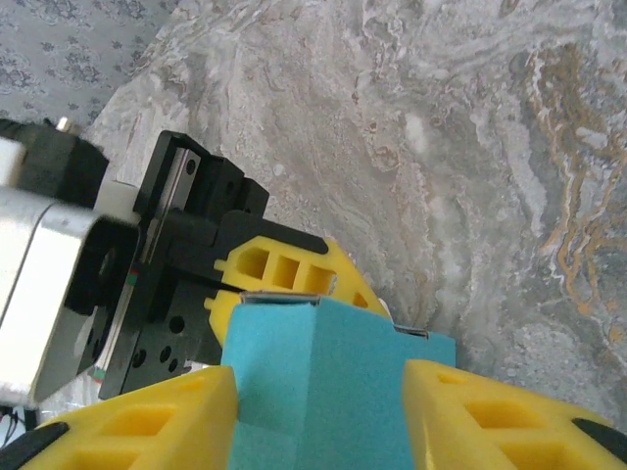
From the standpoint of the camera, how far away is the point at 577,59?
212mm

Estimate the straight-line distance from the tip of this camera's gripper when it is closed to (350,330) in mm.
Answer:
15

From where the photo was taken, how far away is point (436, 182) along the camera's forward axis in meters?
0.236

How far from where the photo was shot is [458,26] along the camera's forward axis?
0.261m

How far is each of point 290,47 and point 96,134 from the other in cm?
33.4

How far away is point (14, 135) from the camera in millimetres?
83

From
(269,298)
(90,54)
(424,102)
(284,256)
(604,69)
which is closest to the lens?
(269,298)

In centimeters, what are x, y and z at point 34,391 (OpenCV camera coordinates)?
(-5.4, 3.0, 7.4)

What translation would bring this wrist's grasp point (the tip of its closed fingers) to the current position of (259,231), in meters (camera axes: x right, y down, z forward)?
(-0.021, -0.037, 0.042)

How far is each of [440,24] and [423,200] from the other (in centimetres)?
13.4

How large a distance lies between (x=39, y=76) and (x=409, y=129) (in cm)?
53.8

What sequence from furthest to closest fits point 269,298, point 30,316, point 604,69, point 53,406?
1. point 53,406
2. point 604,69
3. point 269,298
4. point 30,316

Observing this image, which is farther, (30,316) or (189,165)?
(189,165)

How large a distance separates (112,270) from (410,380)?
0.080 metres

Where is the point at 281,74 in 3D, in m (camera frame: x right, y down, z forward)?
(-0.030, -0.147, 0.349)

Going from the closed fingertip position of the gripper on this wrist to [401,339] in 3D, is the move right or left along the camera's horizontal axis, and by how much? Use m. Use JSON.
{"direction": "right", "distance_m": 0.027}

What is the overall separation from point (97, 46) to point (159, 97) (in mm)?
169

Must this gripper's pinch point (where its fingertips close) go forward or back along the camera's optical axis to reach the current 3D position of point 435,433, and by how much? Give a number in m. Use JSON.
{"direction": "back", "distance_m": 0.023}

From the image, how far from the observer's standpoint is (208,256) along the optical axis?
133 millimetres

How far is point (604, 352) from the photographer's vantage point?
168 mm

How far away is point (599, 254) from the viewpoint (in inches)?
7.08

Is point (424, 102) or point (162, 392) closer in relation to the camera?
point (162, 392)

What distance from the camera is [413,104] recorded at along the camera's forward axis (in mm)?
262

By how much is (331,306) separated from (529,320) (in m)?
0.140

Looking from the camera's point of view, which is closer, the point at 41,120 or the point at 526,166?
the point at 526,166

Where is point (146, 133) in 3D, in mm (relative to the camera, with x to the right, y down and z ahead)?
(-201, -121, 454)

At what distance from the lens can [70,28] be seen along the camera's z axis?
0.508 m
